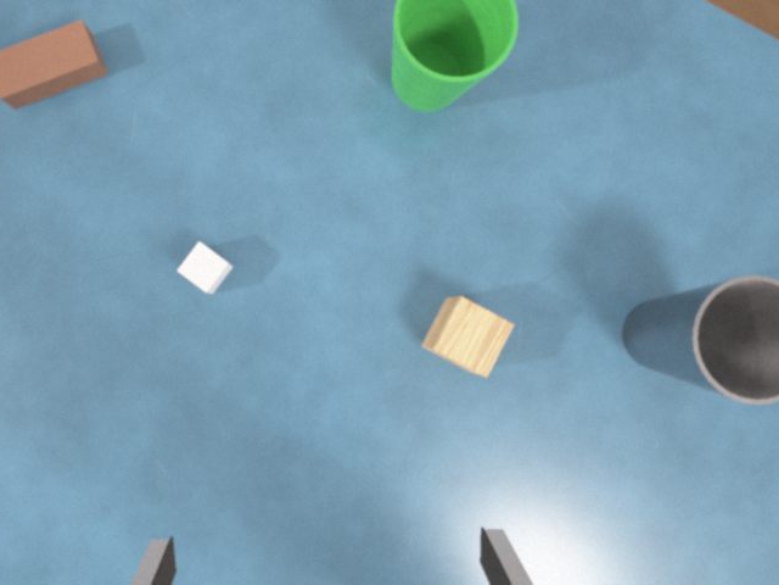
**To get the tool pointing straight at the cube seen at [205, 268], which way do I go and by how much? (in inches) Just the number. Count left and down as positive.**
[+3.3, -1.1]

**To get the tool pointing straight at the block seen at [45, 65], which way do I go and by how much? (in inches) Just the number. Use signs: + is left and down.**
[+8.1, -7.0]

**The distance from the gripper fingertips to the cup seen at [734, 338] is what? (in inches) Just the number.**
15.4

